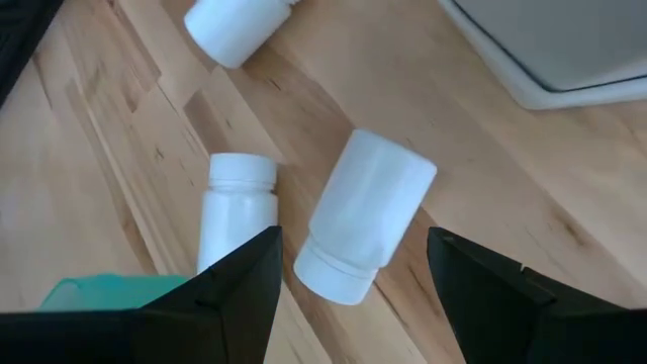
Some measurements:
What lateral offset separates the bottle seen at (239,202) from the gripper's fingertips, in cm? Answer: Left 5.5 centimetres
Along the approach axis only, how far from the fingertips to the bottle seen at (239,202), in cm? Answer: 5.2 centimetres
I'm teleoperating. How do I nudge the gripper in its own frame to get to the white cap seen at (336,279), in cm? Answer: Left 0.8 centimetres, then down 3.0 centimetres, then forward 1.7 centimetres
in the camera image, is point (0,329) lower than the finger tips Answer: Yes
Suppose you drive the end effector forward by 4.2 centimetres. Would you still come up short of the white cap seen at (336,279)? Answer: No
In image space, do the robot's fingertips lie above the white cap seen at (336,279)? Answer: Yes
